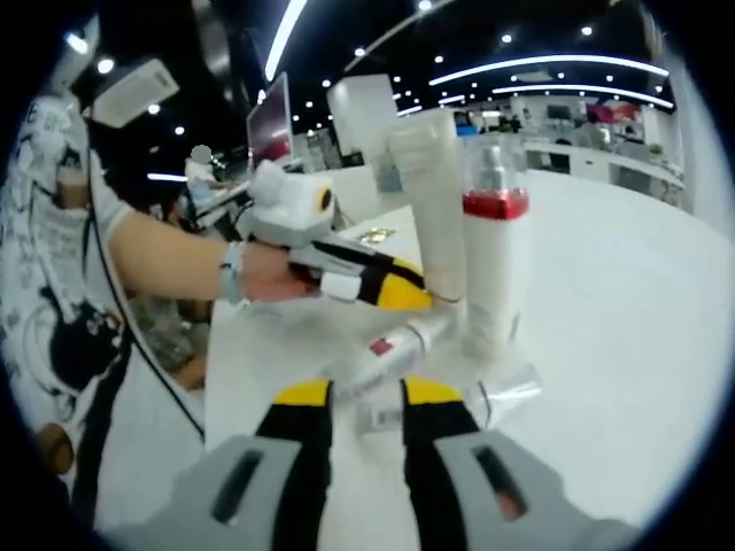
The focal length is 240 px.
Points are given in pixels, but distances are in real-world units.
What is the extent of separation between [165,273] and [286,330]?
16.5 cm

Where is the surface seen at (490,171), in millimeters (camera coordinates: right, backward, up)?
(70, -114, 58)

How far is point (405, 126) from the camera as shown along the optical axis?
0.505 feet

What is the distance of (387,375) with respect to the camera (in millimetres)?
175

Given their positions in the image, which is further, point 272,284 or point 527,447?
point 272,284

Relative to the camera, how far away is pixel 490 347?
16.5cm

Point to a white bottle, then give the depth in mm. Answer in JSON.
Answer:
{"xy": [494, 264], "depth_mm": 132}

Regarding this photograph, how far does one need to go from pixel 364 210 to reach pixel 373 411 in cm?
206.1

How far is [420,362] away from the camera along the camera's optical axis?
0.193 m

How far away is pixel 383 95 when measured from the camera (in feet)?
11.053

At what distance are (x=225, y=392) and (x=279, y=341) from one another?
90mm

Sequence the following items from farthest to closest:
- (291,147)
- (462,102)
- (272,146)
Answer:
(462,102), (272,146), (291,147)

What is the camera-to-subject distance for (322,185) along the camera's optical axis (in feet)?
0.691

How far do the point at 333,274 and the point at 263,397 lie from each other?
0.452ft

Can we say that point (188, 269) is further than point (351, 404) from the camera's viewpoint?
Yes

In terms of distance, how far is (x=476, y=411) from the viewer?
11.6 cm

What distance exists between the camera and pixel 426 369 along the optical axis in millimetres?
186

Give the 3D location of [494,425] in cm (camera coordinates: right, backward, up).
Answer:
(8.6, -12.3, -10.4)
